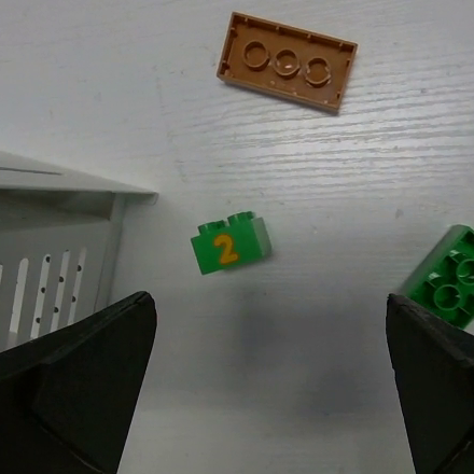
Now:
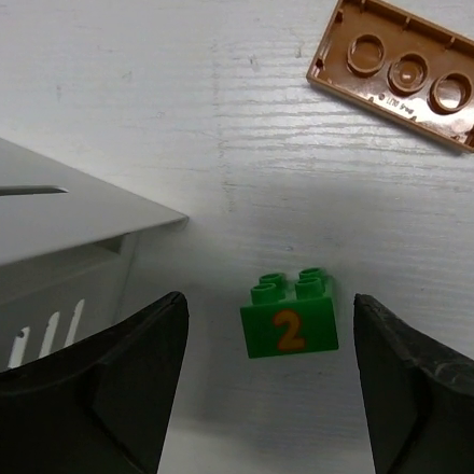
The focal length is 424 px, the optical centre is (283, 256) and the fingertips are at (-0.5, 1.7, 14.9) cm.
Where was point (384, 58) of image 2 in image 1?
[267, 56]
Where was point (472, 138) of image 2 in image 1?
[338, 100]
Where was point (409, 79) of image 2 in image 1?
[290, 67]
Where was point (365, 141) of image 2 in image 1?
[268, 116]
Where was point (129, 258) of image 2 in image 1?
[119, 225]
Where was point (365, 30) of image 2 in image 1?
[252, 39]
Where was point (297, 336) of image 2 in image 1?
[232, 252]
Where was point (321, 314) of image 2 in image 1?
[247, 233]
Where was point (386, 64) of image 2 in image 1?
[270, 59]
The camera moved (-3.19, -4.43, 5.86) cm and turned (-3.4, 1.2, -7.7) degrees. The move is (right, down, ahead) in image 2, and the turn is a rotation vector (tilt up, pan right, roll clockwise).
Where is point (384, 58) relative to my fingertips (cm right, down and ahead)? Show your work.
In image 1: (267, 56)
Lens distortion: small
Without the rotation = (267, 56) rotated by (3.4, -1.2, 7.7) degrees = (287, 23)
Shift in x = 287 - 384 = -97 px
Pixels from centre = 287 - 283 = 4 px
Depth = (focal length · move right - pixels from centre · move ahead) / shift = (424 · (-3.19) - 4 · 5.86) / (-97) = (-1352.56 - 23.44) / (-97) = -1376 / (-97) = 14.2 cm
Right of the camera = (x - centre x) · depth / focal length = (384 - 283) · 14.2 / 424 = 3.4 cm
Down from the camera = (y - centre y) · depth / focal length = (58 - 256) · 14.2 / 424 = -6.6 cm
Offset = (right, down, depth) - fingertips = (3.4, -6.6, 14.2) - (-0.5, 1.7, 14.9) = (3.9, -8.3, -0.7) cm
Would closing now pinch that exact spot? no
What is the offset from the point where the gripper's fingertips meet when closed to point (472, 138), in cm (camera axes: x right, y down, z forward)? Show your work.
In image 1: (338, 100)
Lens distortion: small
Without the rotation = (338, 100) rotated by (3.4, -1.2, 7.7) degrees = (353, 80)
Shift in x = 353 - 472 = -119 px
Pixels from centre = 353 - 283 = 70 px
Depth = (focal length · move right - pixels from centre · move ahead) / shift = (424 · (-3.19) - 70 · 5.86) / (-119) = (-1352.56 - 410.2) / (-119) = -1762.76 / (-119) = 14.8 cm
Right of the camera = (x - centre x) · depth / focal length = (472 - 283) · 14.8 / 424 = 6.6 cm
Down from the camera = (y - centre y) · depth / focal length = (138 - 256) · 14.8 / 424 = -4.1 cm
Offset = (right, down, depth) - fingertips = (6.6, -4.1, 14.8) - (-0.5, 1.7, 14.9) = (7.1, -5.8, -0.1) cm
Would closing now pinch that exact spot? no
